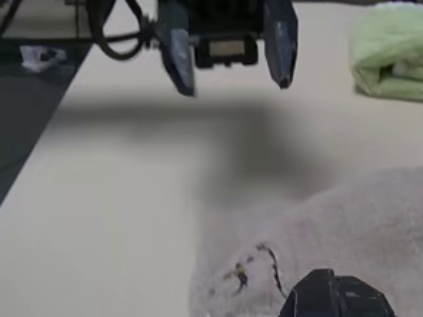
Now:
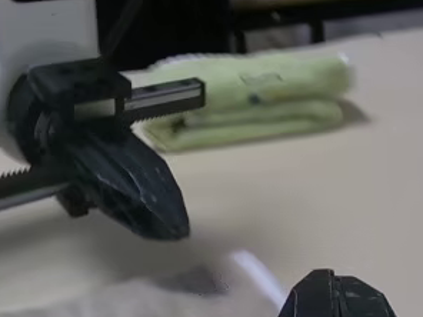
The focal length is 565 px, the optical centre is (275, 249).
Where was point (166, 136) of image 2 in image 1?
[373, 80]
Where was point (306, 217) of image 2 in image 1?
out of view
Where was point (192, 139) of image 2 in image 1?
[394, 87]
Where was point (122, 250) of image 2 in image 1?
[318, 179]
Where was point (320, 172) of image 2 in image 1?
out of view
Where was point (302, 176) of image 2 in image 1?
out of view
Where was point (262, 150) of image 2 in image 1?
out of view
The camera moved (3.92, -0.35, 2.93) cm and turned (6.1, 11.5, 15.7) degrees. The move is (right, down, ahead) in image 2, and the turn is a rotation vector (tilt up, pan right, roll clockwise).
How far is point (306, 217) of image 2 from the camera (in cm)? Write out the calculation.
Same point in image 1: out of view, so can't triangulate
Depth by eye ≈ 36.8 cm
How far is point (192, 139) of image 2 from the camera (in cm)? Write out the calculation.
Same point in image 1: (394, 87)
Lens distortion: small
With the camera's turn undone = (394, 87) rotated by (-6.1, -11.5, -15.7) degrees = (241, 142)
Shift in x = 241 - 192 = 49 px
Pixels from centre = 241 - 275 = -34 px
Depth = (focal length * move right - pixels from centre * move ahead) / shift = (565 * 3.92 - (-34) * 2.93) / 49 = (2214.8 - (-99.62)) / 49 = 2314.42 / 49 = 47.2 cm
